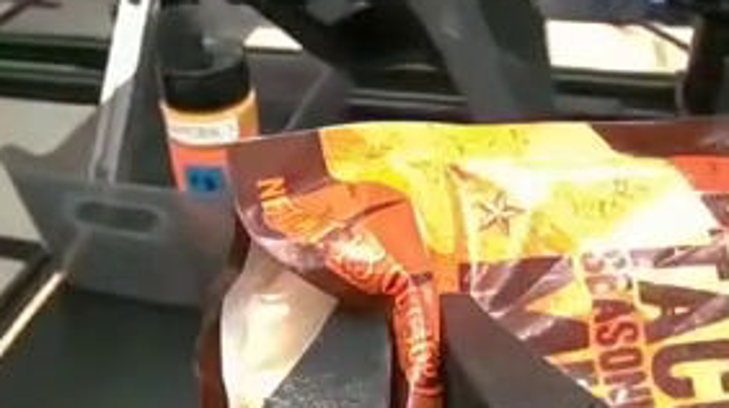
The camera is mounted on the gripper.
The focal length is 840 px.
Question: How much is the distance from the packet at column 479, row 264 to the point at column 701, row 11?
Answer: around 42.5 centimeters

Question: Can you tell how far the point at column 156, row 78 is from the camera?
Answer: around 54.6 centimeters

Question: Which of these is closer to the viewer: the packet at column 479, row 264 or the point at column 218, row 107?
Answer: the packet at column 479, row 264

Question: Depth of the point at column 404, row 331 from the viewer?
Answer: around 9.5 centimeters

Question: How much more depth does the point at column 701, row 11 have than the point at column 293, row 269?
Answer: around 37.7 centimeters

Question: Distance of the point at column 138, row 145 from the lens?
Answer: around 53.1 centimeters

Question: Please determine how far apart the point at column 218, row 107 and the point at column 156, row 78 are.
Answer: around 16.1 centimeters

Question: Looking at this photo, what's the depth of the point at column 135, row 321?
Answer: around 42.7 centimeters

